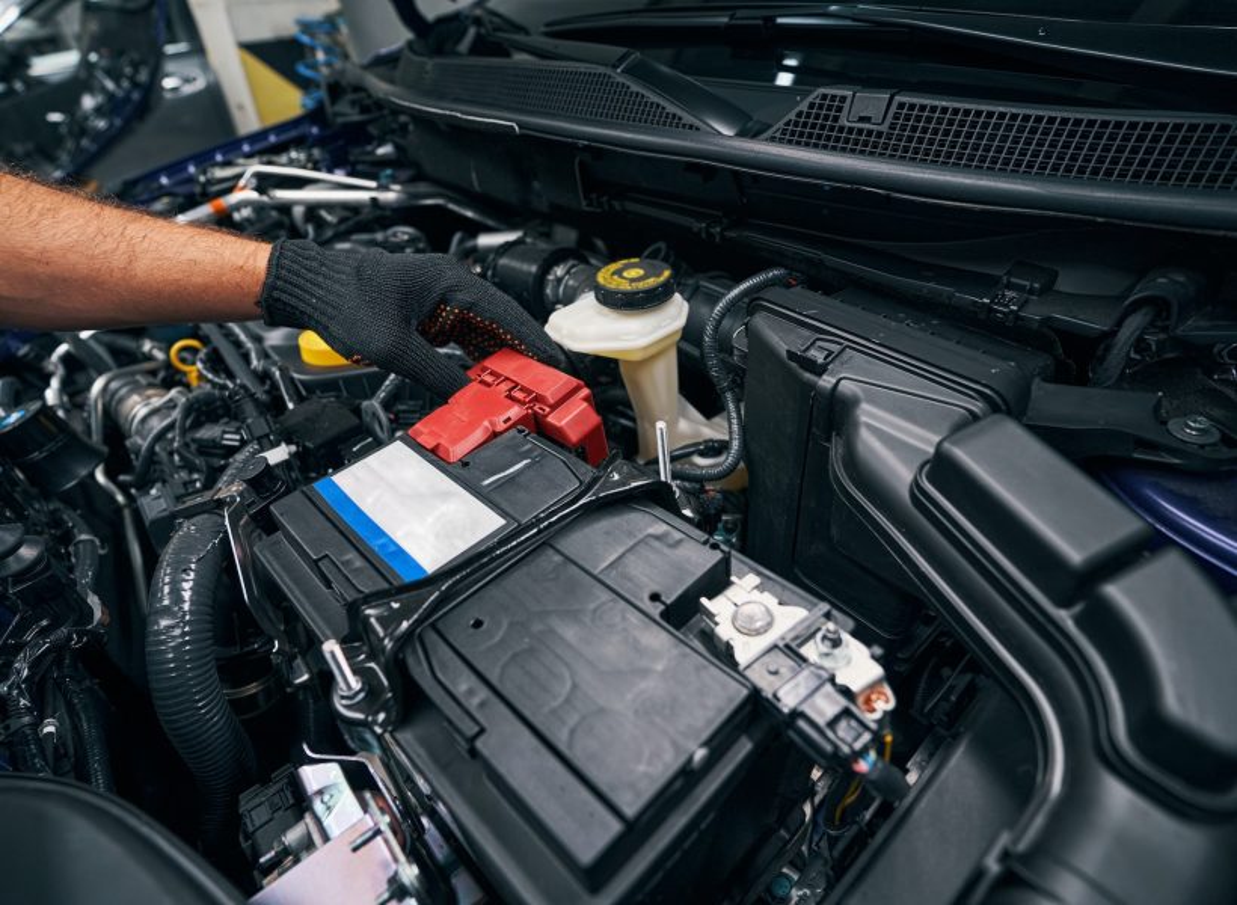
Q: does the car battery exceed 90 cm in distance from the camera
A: no
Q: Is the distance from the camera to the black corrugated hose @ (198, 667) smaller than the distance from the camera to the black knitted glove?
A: yes
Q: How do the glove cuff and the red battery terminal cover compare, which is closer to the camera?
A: red battery terminal cover
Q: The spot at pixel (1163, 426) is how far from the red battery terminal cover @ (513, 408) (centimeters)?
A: 31.0
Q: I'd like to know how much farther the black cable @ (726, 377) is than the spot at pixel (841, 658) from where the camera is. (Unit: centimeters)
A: 17.5
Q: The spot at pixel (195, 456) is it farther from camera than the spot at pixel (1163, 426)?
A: yes
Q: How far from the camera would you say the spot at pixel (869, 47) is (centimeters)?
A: 49.7
